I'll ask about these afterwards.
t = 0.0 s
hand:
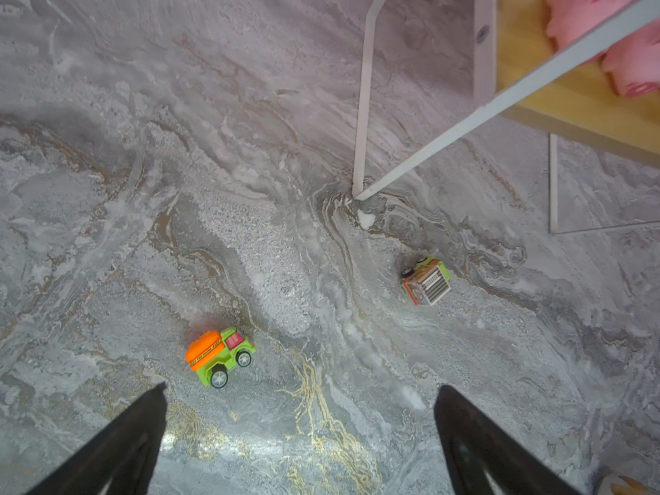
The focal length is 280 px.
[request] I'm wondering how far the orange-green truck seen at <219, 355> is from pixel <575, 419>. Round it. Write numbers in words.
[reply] Forty-four centimetres.
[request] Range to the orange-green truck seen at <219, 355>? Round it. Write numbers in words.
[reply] Twenty-one centimetres.
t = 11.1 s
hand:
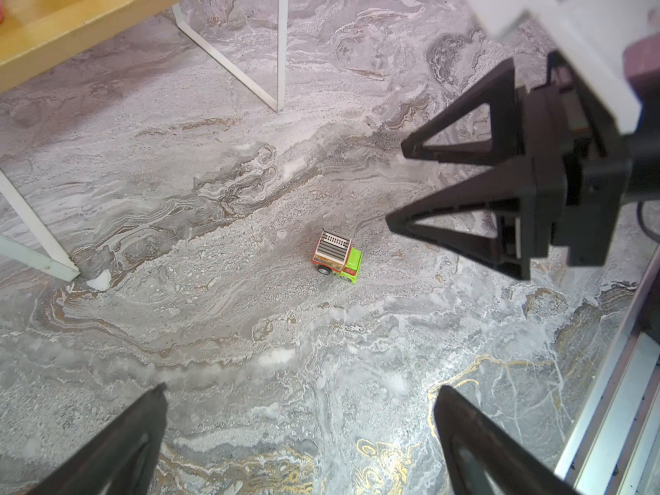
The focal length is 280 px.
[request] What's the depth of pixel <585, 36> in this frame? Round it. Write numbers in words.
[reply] Eleven centimetres.
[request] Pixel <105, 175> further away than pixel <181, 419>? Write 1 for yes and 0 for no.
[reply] 1
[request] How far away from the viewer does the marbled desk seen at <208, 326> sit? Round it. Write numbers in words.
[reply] Twenty-five centimetres.
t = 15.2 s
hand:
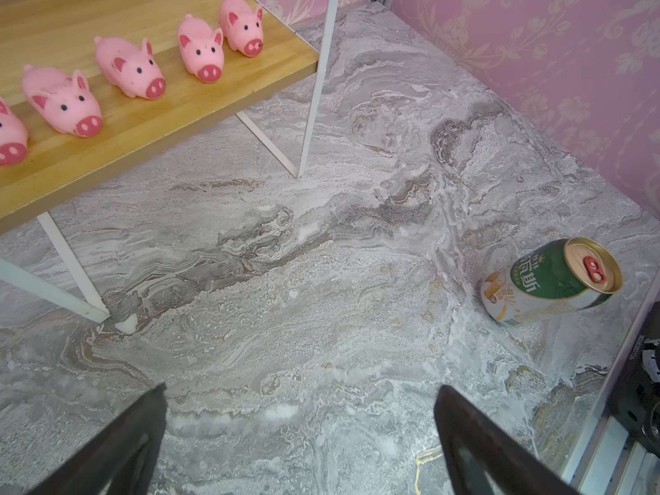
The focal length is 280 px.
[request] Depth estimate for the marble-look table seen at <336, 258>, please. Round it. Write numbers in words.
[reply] Thirty-six centimetres.
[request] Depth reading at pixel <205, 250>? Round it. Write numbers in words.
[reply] Thirty-two centimetres.
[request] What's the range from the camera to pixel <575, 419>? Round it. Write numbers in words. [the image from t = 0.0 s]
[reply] Thirty-eight centimetres.
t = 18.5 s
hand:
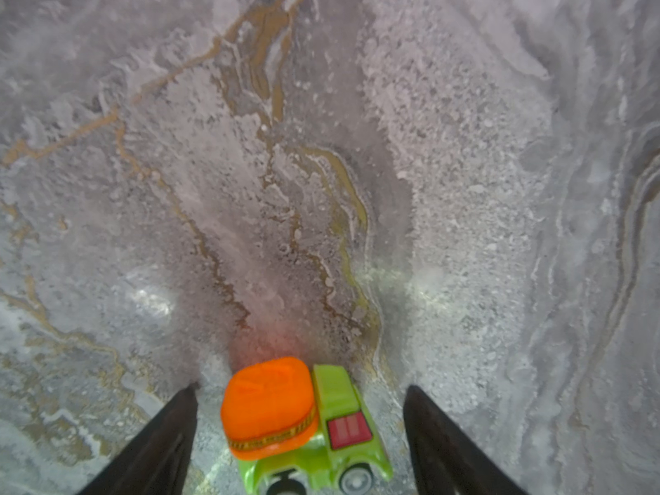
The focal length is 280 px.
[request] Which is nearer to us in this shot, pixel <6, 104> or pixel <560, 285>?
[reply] Pixel <6, 104>.
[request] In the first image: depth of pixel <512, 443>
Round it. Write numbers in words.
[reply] Seven centimetres.
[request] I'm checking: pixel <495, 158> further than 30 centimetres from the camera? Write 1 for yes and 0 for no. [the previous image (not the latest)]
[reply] 1
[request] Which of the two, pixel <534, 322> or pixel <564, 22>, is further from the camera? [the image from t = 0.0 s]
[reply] Pixel <534, 322>.
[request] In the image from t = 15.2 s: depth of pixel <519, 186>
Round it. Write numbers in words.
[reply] Forty-nine centimetres.
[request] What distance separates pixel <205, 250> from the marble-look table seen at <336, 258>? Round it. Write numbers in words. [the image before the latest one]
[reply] Sixteen centimetres.
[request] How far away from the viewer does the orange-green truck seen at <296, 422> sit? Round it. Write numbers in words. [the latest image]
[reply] Eight centimetres.
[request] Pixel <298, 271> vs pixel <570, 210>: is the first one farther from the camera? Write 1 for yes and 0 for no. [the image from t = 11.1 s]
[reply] 1
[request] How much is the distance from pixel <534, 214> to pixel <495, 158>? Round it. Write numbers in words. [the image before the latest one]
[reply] Eleven centimetres.
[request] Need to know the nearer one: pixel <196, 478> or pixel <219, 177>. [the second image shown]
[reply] Pixel <196, 478>.
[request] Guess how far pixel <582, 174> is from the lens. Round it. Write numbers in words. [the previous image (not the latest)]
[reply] Fifty-four centimetres.
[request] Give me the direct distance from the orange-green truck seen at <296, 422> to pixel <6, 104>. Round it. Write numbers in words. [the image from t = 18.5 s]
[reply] Twelve centimetres.
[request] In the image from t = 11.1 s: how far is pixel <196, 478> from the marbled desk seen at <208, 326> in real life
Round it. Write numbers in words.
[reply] Eleven centimetres.
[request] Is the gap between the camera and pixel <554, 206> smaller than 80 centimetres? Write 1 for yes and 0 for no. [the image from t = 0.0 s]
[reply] 1
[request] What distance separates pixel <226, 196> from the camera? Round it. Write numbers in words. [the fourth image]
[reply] Eight centimetres.
